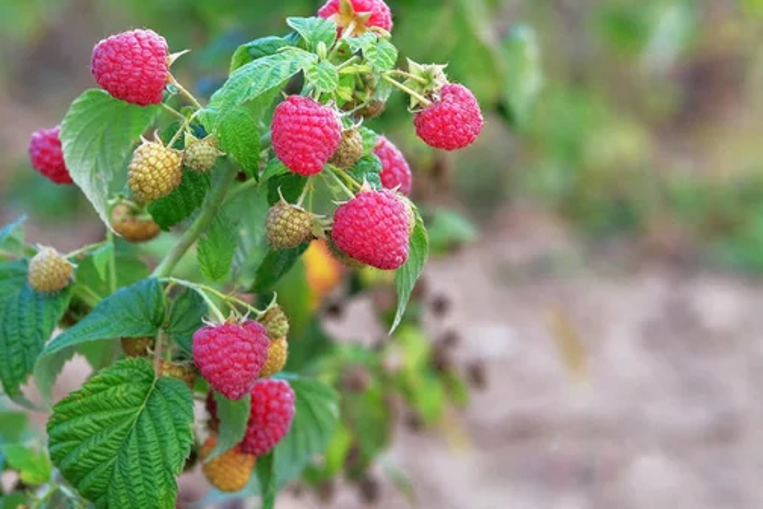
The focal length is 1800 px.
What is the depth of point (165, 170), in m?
0.45
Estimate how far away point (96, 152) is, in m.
0.48
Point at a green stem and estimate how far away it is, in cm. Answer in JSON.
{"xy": [197, 224], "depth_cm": 48.9}
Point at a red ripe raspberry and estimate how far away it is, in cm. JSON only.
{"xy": [374, 229], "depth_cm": 43.8}
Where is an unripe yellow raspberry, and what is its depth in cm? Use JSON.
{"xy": [155, 171], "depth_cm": 44.8}
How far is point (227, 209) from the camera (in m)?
0.49
